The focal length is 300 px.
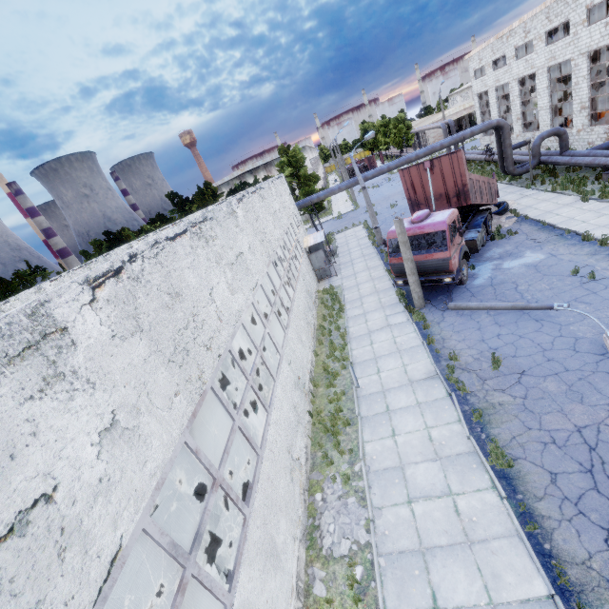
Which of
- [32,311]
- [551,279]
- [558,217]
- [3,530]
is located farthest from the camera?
[558,217]

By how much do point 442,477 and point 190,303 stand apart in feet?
24.8

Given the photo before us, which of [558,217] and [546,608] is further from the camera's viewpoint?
[558,217]

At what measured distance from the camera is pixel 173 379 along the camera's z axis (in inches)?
204

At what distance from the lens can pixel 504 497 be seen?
685cm

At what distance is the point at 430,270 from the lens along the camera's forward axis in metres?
13.9

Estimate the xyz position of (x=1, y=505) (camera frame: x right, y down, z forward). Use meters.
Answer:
(-2.66, 1.77, 2.67)

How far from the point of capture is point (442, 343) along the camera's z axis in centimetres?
1212

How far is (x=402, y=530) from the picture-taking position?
7176 millimetres

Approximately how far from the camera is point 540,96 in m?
27.9

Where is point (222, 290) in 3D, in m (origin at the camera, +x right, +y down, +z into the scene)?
(-2.14, -0.36, 7.91)

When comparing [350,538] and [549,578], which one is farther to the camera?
[350,538]

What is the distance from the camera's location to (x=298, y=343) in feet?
42.1

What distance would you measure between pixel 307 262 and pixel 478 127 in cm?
1617

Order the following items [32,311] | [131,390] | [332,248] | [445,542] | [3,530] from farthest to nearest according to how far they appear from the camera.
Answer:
[332,248]
[445,542]
[131,390]
[32,311]
[3,530]

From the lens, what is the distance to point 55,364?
3.47 metres

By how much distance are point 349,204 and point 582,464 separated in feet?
143

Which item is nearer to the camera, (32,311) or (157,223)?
(32,311)

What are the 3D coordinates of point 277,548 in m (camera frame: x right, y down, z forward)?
(-0.58, 5.19, 6.47)

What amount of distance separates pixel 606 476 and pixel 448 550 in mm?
3762

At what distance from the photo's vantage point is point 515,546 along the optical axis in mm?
6105

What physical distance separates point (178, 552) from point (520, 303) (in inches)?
520

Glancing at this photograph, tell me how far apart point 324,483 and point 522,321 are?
9.24 metres
